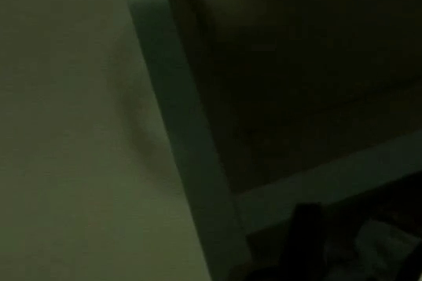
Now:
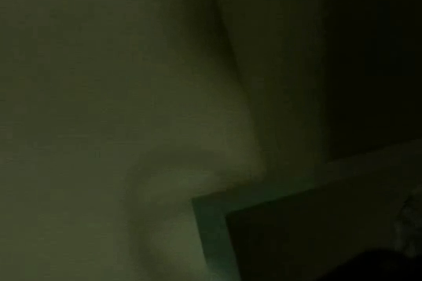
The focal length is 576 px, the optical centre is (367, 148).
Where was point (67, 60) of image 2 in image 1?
out of view
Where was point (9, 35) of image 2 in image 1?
out of view
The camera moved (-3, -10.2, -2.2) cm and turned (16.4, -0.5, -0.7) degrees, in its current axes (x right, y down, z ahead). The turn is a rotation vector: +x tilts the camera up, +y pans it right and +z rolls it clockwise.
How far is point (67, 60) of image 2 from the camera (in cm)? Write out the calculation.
Same point in image 1: out of view, so can't triangulate
Estimated depth: about 79.6 cm
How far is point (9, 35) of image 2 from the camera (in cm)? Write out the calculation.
Same point in image 1: out of view, so can't triangulate
Estimated depth: about 81.7 cm
